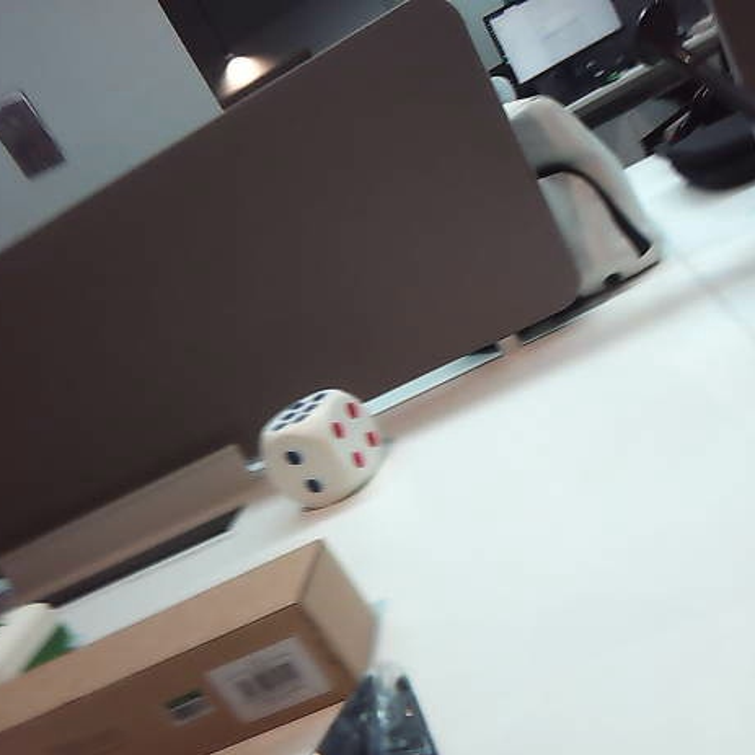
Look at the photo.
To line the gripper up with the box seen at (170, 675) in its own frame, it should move 15.5 centimeters to the left and 27.3 centimeters down.
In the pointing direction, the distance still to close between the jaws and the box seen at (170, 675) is 20.7 centimeters.
